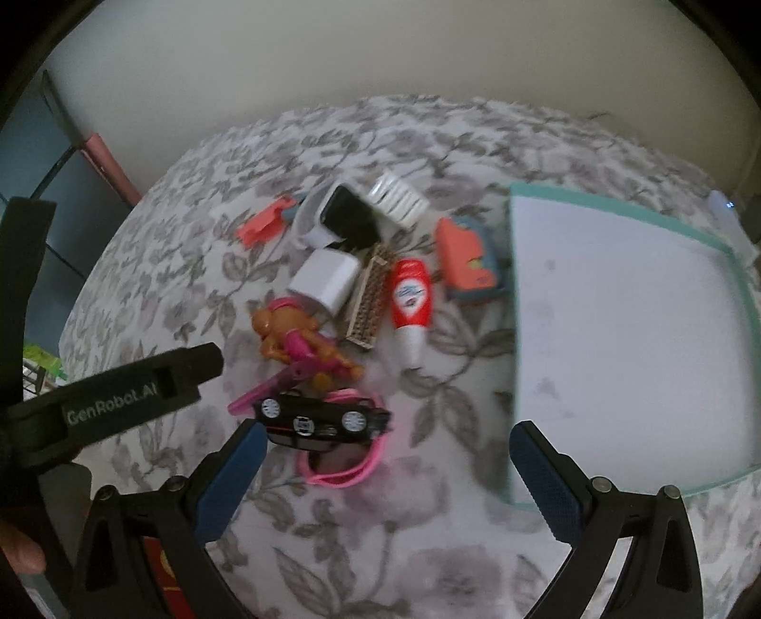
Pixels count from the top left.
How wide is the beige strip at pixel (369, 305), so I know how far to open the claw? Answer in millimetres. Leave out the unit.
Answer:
23
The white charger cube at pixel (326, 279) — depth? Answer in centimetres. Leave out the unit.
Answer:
20.1
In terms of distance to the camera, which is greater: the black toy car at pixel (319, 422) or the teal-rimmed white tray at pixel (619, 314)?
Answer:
teal-rimmed white tray
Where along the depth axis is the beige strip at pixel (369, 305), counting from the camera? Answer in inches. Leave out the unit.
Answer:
7.8
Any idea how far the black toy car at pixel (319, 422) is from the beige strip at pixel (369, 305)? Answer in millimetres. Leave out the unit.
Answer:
90
